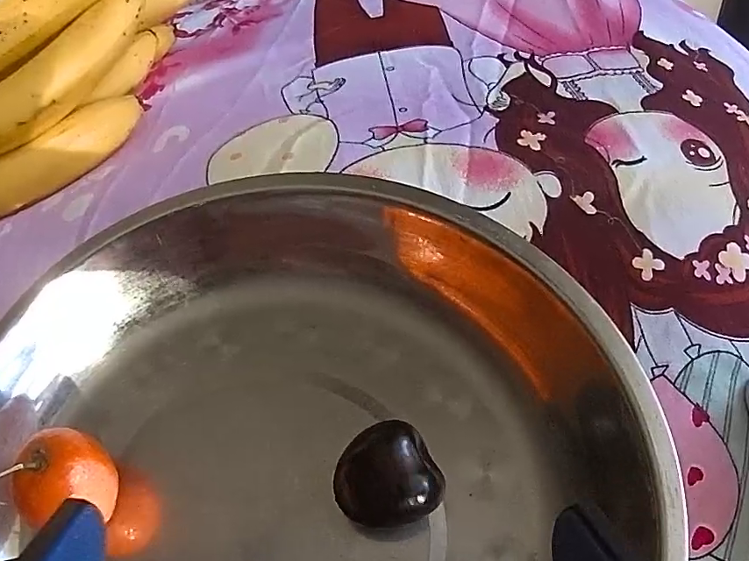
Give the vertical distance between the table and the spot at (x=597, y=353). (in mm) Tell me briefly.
It's 23 mm up.

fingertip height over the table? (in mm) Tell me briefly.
I'd estimate 24 mm.

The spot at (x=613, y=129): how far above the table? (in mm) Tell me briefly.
Its height is 0 mm.

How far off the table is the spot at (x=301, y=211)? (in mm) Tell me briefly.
Its height is 21 mm.

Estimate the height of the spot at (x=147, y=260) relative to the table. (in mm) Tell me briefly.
Its height is 16 mm.

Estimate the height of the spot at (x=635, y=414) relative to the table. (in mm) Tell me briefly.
Its height is 24 mm.

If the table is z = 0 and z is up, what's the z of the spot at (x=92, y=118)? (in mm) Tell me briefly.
Its height is 19 mm.

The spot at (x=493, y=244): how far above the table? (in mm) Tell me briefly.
Its height is 25 mm.

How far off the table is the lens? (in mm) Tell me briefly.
The camera is at 152 mm.

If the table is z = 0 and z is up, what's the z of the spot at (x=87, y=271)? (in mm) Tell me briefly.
It's 24 mm up.

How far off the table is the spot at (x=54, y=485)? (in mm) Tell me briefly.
Its height is 24 mm.

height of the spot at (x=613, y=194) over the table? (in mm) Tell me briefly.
It's 0 mm up.

